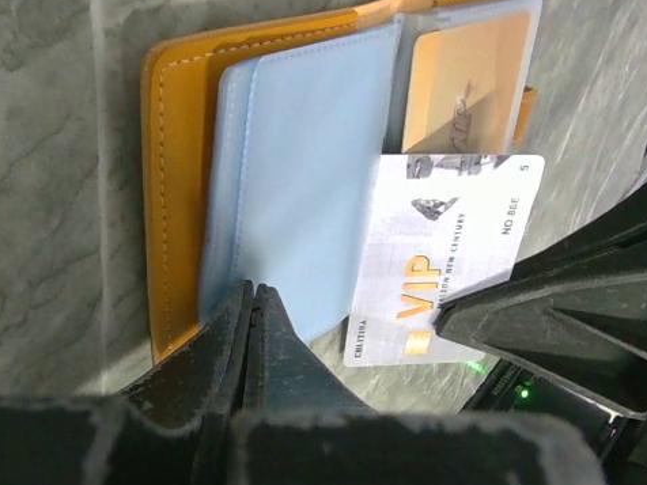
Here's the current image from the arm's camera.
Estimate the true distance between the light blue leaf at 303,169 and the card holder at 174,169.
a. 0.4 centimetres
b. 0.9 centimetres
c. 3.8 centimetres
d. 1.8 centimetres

c

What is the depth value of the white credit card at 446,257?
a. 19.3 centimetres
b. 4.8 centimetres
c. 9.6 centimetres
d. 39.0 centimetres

a

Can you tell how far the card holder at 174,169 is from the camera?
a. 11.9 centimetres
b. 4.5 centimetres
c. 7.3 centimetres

a

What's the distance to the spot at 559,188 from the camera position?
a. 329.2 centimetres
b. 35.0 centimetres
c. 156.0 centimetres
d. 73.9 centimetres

b

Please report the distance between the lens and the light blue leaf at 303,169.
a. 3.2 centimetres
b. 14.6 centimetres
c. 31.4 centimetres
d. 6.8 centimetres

b

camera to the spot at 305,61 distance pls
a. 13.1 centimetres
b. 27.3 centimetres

a

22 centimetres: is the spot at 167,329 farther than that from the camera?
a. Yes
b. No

b

